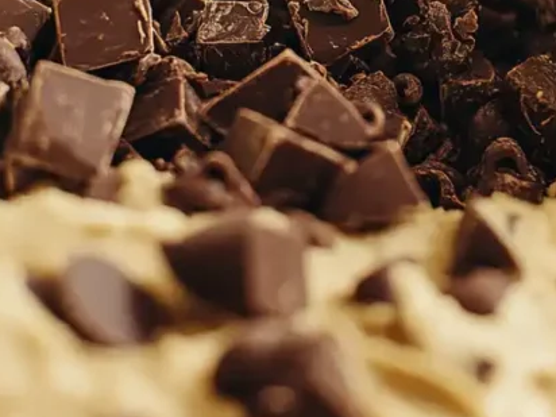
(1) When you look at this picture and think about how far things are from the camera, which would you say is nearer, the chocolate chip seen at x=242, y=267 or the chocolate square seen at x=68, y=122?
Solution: chocolate chip
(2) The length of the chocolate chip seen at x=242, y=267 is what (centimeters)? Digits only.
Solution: 1.3
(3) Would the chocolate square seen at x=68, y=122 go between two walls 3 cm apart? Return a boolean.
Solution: True
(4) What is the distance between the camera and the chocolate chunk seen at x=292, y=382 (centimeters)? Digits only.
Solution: 13.8
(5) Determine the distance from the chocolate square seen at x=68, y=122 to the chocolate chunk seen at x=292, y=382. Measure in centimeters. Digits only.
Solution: 4.4
